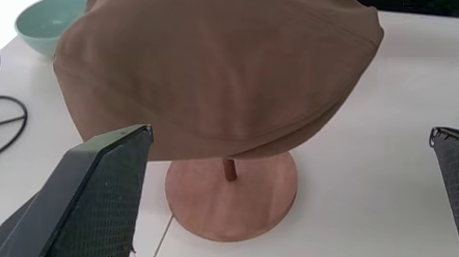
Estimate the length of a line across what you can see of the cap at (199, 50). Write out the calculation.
Real size ≈ 17.2 cm
Opposite edges: (82, 16), (348, 95)
Apparent size = √((348 − 82)² + (95 − 16)²) = 277 px
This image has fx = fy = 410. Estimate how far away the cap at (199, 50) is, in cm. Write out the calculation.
Depth = focal length × real size ÷ apparent size = 410 × 17.2 ÷ 277 = 25.5 cm
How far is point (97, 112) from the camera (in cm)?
24.6
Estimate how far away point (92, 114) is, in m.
0.247
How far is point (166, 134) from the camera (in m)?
0.248
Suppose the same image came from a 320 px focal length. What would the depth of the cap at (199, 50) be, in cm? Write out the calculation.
Depth = focal length × real size ÷ apparent size = 320 × 17.2 ÷ 277 = 19.9 cm
